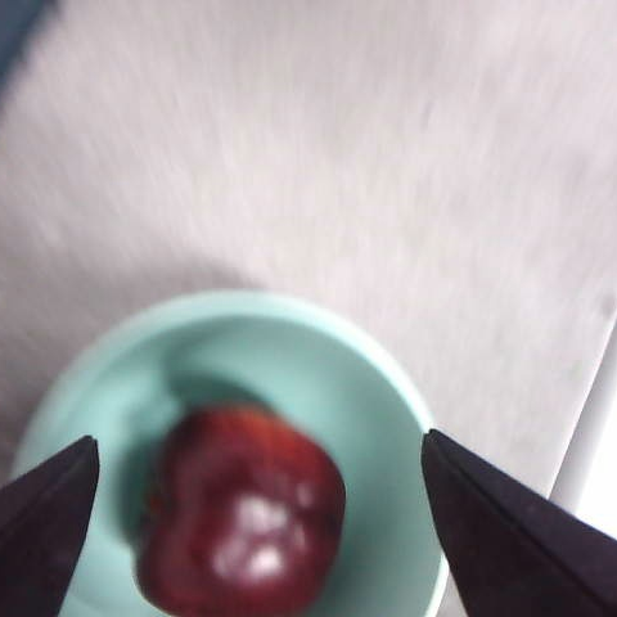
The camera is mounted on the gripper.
> Moving forward 6in along where it's aimed, does the hand stay short of the pale green bowl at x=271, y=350? Write 1 for yes and 0 for no.
0
